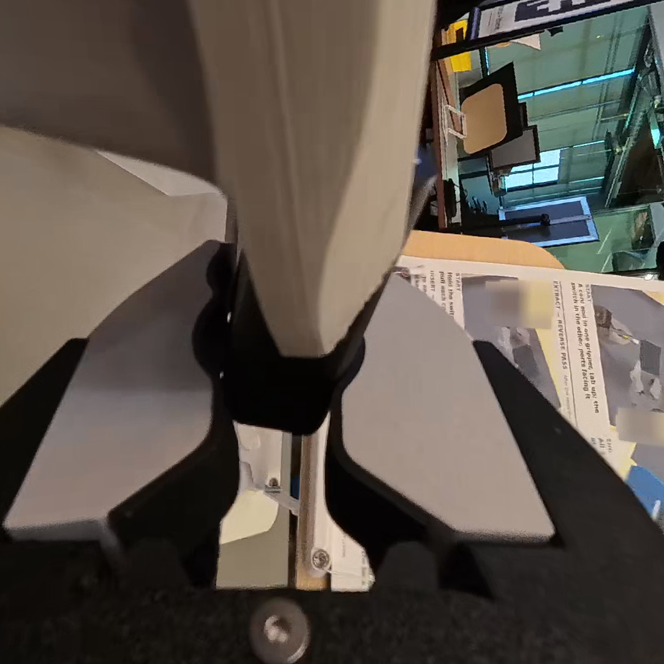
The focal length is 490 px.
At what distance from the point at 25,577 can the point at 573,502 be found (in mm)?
69

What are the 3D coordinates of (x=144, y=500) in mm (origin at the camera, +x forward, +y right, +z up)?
(65, -25, -22)

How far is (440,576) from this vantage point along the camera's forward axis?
0.229 ft

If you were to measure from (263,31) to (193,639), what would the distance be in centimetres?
5.4

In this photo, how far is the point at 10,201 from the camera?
271 millimetres

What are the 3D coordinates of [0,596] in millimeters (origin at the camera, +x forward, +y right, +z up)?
(54, -37, -29)

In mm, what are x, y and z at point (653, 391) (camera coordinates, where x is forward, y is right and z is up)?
(459, 270, -46)

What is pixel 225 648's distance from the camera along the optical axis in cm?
5.0

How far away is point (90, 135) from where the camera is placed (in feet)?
0.14

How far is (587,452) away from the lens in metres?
0.08

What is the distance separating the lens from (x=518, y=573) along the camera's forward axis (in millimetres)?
63

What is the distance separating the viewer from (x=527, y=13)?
0.93 m

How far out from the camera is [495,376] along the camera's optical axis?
0.09 meters

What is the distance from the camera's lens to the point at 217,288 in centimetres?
10.4
